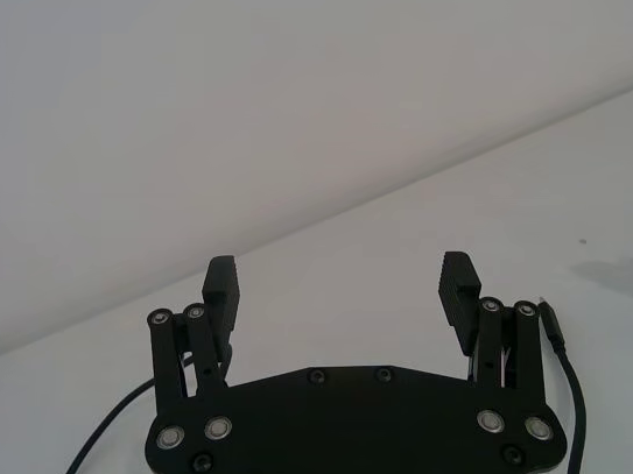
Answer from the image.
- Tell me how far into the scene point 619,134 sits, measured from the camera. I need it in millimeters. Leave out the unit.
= 457
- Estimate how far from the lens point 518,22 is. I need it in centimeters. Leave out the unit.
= 51.5
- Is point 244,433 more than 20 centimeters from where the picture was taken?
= nope
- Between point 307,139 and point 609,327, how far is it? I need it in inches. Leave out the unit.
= 12.5
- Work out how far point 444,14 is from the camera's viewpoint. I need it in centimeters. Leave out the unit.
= 49.0
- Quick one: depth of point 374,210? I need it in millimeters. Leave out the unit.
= 501
